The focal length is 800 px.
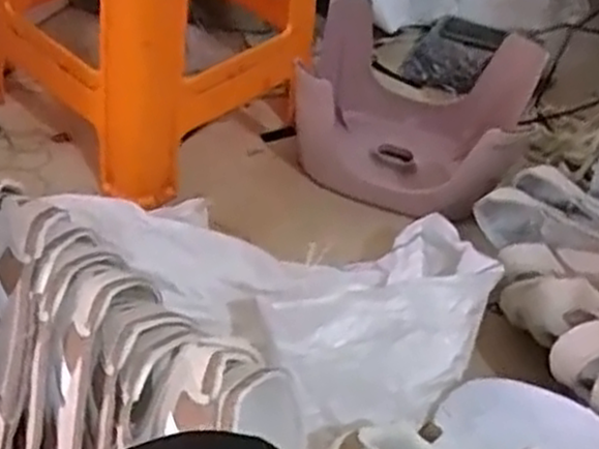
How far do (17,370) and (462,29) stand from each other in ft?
3.256

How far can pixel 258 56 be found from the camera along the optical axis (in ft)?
3.442

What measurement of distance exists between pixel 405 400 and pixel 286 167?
44.9 centimetres

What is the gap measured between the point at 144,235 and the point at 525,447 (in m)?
0.418

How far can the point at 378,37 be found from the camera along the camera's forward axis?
1321 millimetres

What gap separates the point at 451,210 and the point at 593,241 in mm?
187

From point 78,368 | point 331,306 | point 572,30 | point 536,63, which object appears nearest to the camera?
point 78,368

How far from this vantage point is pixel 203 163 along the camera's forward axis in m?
1.129

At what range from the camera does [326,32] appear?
118.0 centimetres

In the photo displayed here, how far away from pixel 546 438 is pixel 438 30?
2.590 feet

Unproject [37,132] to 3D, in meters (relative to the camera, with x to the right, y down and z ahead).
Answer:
(-0.346, -0.121, 1.026)

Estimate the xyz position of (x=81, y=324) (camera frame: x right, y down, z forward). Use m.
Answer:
(-0.165, 0.076, 0.592)

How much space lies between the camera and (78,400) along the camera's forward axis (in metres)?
0.577

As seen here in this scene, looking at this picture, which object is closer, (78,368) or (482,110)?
(78,368)

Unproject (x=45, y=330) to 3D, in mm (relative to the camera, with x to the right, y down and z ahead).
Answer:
(-194, 81, 595)

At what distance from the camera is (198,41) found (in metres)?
1.201

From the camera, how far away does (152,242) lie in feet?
2.651

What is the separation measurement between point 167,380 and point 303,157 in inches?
24.04

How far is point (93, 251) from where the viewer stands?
2.196 feet

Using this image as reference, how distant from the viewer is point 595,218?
0.936 meters

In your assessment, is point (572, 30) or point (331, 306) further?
point (572, 30)

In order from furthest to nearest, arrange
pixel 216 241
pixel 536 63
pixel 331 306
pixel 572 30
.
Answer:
pixel 572 30 → pixel 536 63 → pixel 216 241 → pixel 331 306

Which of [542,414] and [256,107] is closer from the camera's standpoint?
[542,414]
